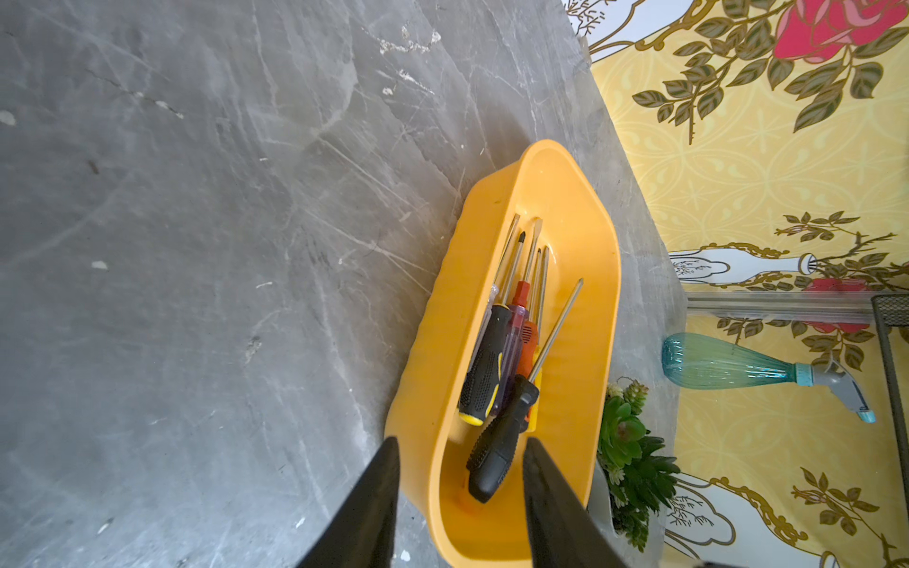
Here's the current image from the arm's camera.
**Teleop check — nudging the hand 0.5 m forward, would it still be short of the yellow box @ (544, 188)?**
no

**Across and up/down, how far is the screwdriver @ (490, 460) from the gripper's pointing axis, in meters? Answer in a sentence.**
To center the screwdriver @ (490, 460) on the tool axis, the gripper moves 0.024 m right and 0.121 m down.

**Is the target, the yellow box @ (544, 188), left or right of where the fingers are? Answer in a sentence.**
The lateral correction needed for the yellow box @ (544, 188) is to the right.

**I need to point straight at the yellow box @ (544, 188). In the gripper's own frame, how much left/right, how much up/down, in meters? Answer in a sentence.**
The in-plane displacement from the gripper axis to the yellow box @ (544, 188) amounts to 0.075 m right and 0.028 m up.

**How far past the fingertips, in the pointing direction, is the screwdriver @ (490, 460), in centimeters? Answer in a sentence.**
The approach depth from the fingertips to the screwdriver @ (490, 460) is about 8.2 cm.

